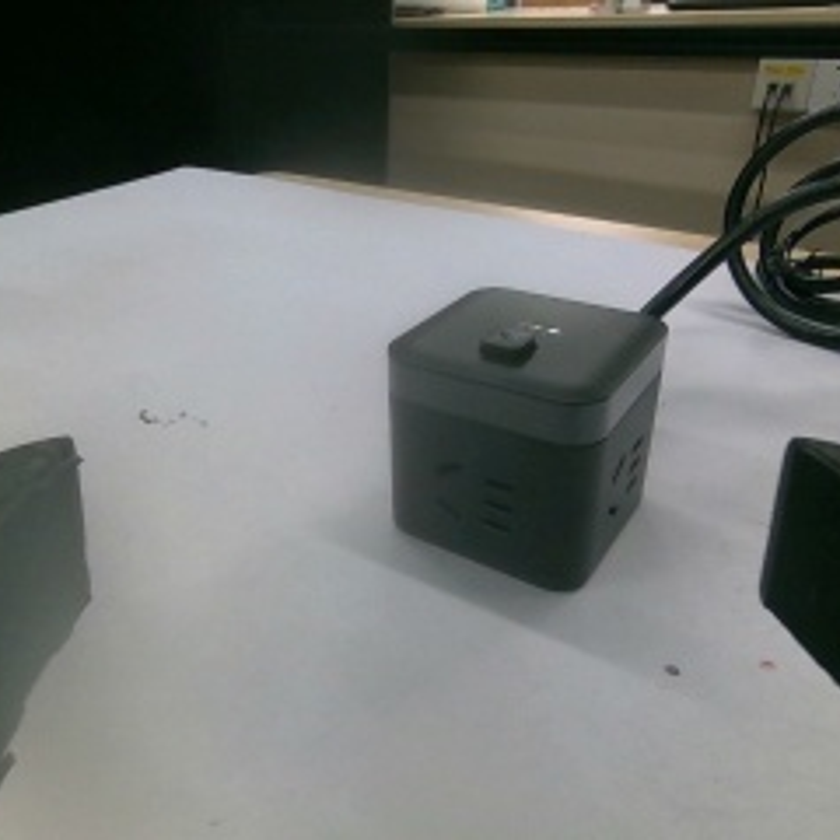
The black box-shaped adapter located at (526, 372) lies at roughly 18 cm from the camera.
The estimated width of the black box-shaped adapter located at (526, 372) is 7 cm.
